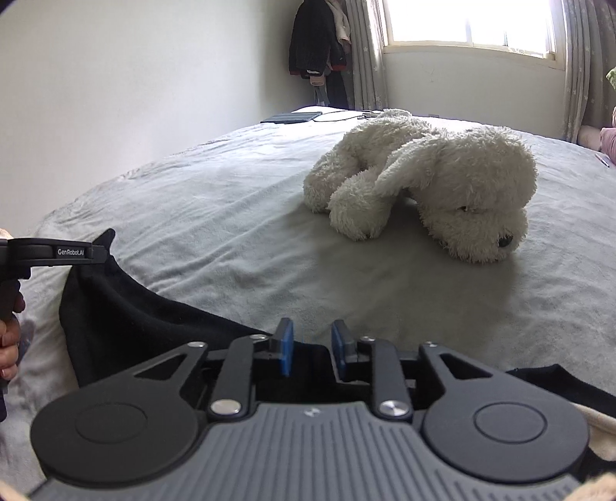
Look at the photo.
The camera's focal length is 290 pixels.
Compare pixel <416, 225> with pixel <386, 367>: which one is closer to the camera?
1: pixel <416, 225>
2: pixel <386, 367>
2
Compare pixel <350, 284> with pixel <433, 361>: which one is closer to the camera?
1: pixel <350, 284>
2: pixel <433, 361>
2
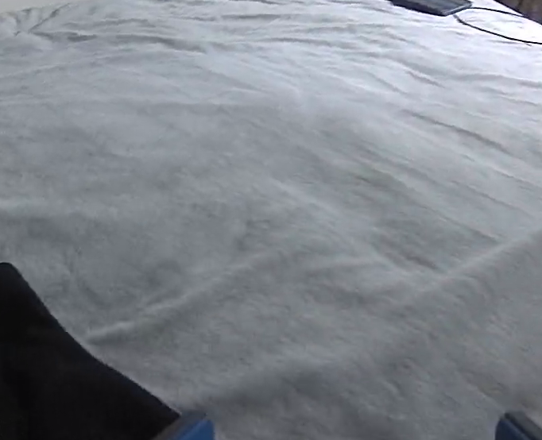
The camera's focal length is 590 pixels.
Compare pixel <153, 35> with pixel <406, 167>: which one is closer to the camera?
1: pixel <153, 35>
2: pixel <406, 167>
2
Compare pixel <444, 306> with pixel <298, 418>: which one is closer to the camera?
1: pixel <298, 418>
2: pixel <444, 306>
1
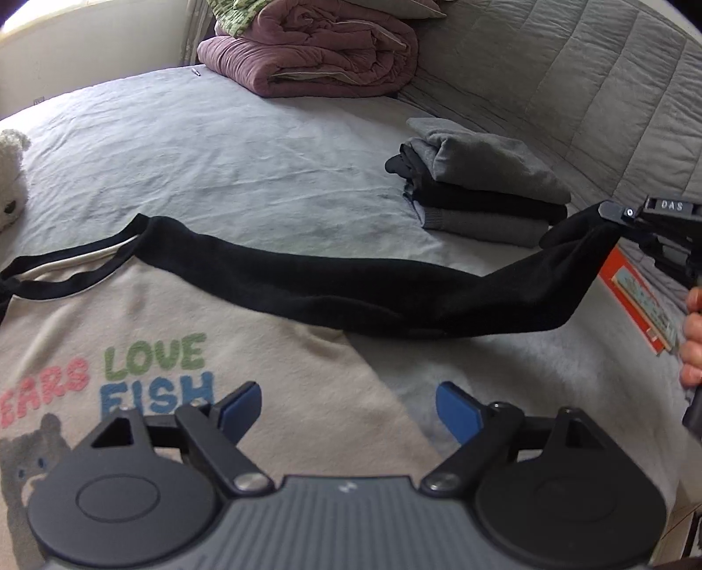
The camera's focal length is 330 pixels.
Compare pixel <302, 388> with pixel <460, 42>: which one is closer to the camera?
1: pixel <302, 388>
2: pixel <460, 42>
1
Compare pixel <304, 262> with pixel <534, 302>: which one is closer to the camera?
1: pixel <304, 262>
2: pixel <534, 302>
2
